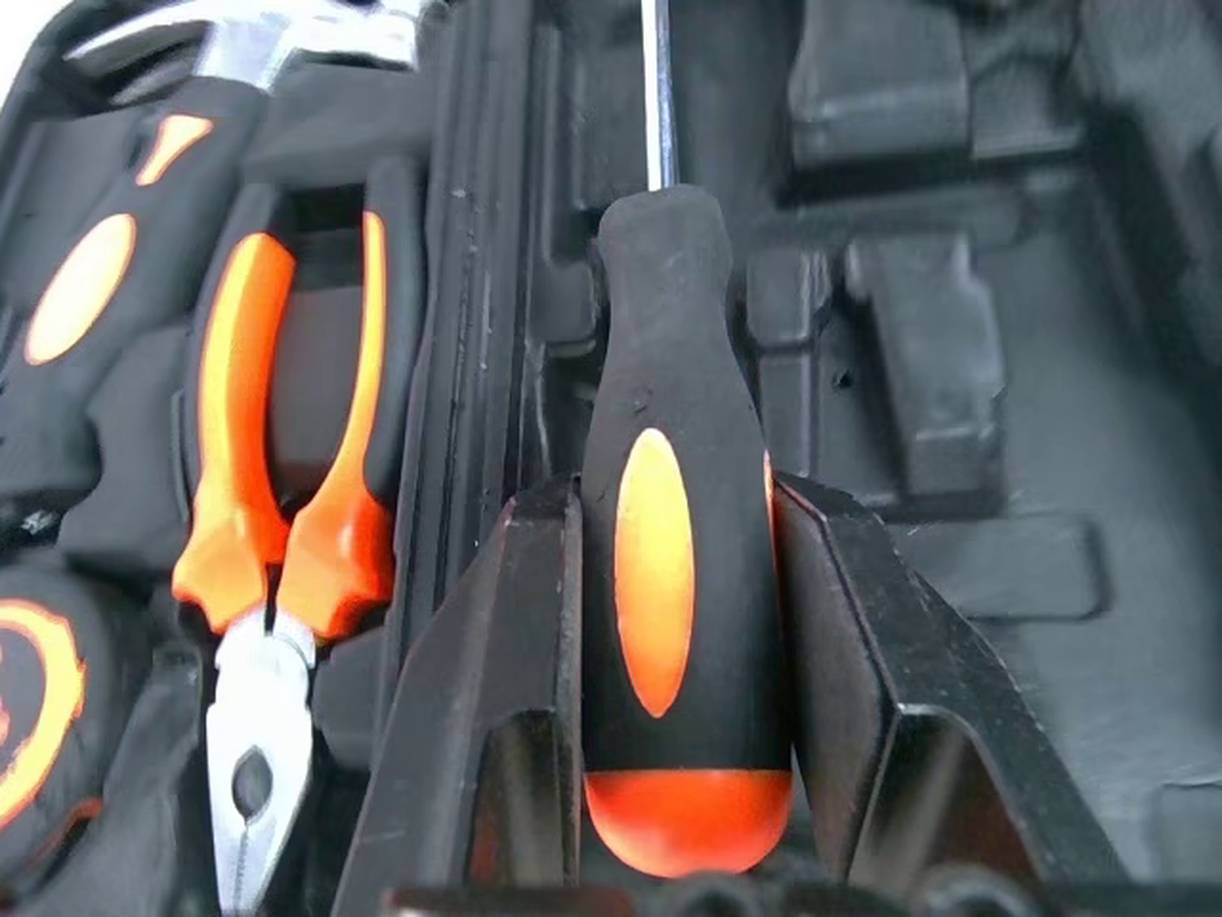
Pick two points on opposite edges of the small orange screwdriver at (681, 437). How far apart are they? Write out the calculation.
True span ≈ 2.0 cm
Opposite edges: (588, 438), (760, 437)
Apparent span = √((760 − 588)² + (438 − 437)²) = 172 px
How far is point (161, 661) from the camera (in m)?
0.144
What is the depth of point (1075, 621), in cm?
12.4
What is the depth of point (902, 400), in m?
0.126
